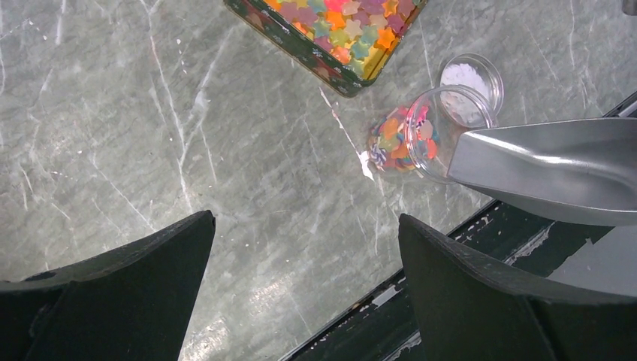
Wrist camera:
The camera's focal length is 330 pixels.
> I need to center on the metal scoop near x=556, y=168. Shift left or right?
Should be right.
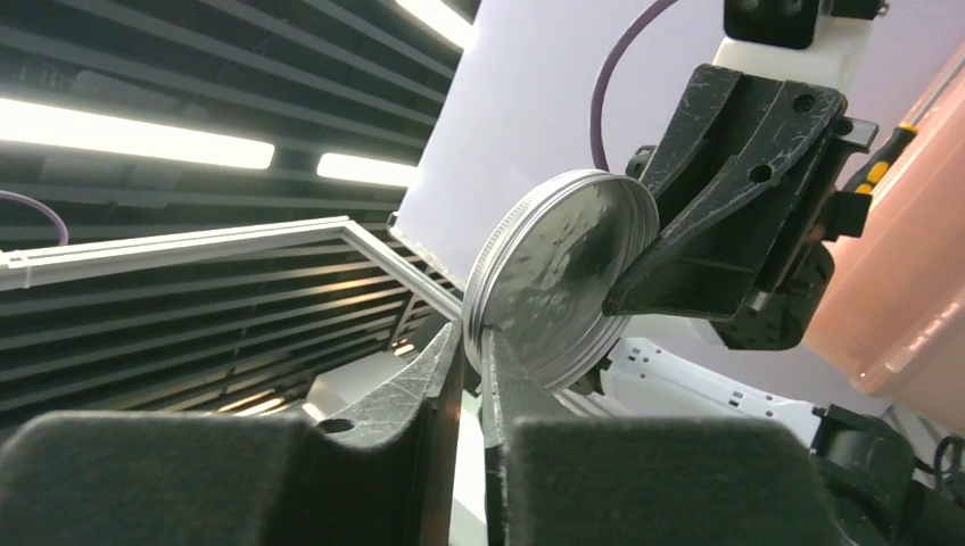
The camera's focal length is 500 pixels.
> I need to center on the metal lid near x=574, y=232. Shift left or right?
Should be right.
